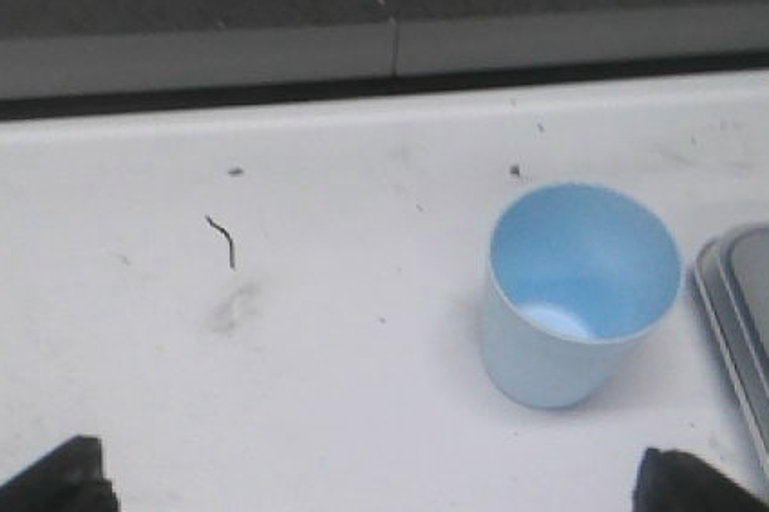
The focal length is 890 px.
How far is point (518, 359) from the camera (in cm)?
35.9
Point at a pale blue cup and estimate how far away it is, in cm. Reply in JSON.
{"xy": [581, 261], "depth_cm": 39.3}
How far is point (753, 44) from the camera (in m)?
0.514
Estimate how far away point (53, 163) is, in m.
0.456
